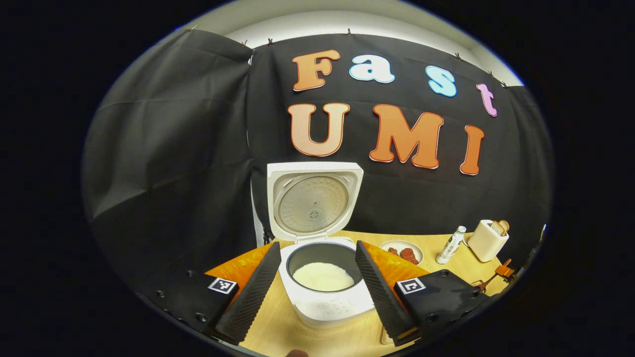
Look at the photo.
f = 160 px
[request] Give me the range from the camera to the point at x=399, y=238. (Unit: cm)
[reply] 66.9 cm.
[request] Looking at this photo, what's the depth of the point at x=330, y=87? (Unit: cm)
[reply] Maybe 68.5 cm.
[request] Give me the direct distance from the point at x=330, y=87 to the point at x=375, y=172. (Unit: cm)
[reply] Somewhere around 54.1 cm.
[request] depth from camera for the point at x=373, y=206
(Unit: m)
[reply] It's about 0.747 m away.
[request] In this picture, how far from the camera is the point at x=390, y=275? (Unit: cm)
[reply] Estimated at 7.7 cm.
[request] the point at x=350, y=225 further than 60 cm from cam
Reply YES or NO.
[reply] YES
